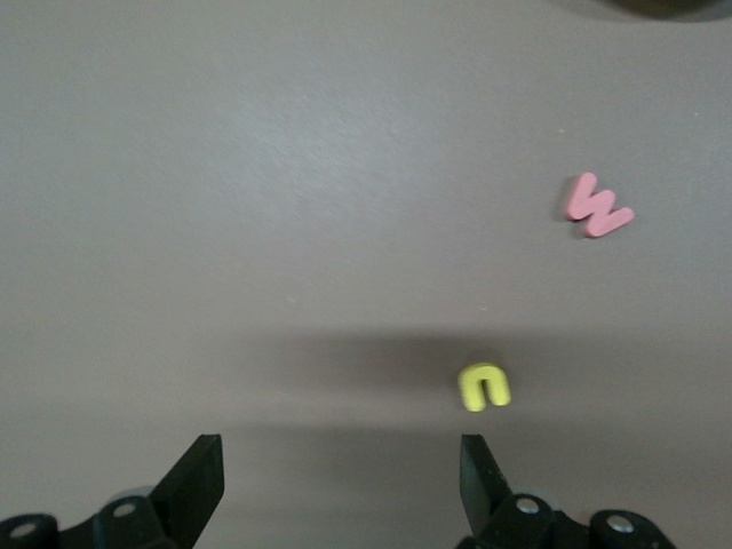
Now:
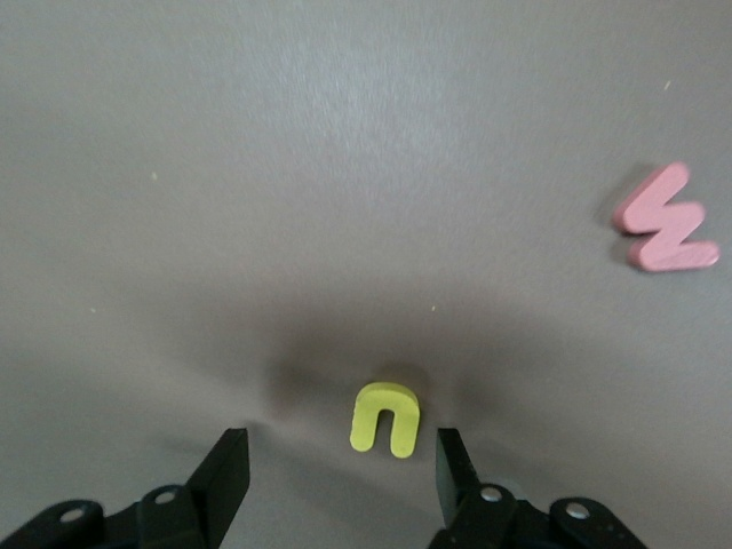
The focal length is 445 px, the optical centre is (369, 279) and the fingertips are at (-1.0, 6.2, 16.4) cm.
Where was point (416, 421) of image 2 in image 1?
[504, 379]
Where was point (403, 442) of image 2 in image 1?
[501, 395]
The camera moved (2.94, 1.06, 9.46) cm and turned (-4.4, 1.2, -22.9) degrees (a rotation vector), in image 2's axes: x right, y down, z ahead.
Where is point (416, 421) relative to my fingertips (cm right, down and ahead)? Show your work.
Match in image 1: (504, 379)
Lens distortion: small
Corrected for the turn = (504, 379) rotated by (4.4, -1.2, 22.9) degrees = (450, 386)
Parallax in y = 386 − 421 = -35 px
Pixels from centre = 386 − 279 = 107 px
Depth = (focal length × move down − pixels from centre × move ahead) / parallax = (445 × 1.06 − 107 × 9.46) / (-35) = (471.7 − 1012.22) / (-35) = -540.52 / (-35) = 15.4 cm
Right of the camera = (x − centre x) × depth / focal length = (416 − 369) × 15.4 / 445 = 1.6 cm
Down from the camera = (y − centre y) × depth / focal length = (421 − 279) × 15.4 / 445 = 4.9 cm
From the fingertips = (right, down, depth) − fingertips = (1.6, 4.9, 15.4) − (-1.0, 6.2, 16.4) = (2.6, -1.3, -1.0) cm
Would the fingertips close on that exact spot? maybe
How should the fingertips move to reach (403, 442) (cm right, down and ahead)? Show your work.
Match in image 1: (501, 395)
Lens distortion: small
Corrected for the turn = (501, 395) rotated by (4.4, -1.2, 22.9) degrees = (441, 399)
Parallax in y = 399 − 442 = -43 px
Pixels from centre = 399 − 279 = 120 px
Depth = (focal length × move down − pixels from centre × move ahead) / parallax = (445 × 1.06 − 120 × 9.46) / (-43) = (471.7 − 1135.2) / (-43) = -663.5 / (-43) = 15.4 cm
Right of the camera = (x − centre x) × depth / focal length = (403 − 369) × 15.4 / 445 = 1.2 cm
Down from the camera = (y − centre y) × depth / focal length = (442 − 279) × 15.4 / 445 = 5.6 cm
From the fingertips = (right, down, depth) − fingertips = (1.2, 5.6, 15.4) − (-1.0, 6.2, 16.4) = (2.2, -0.6, -1.0) cm
Would the fingertips close on that exact spot? maybe
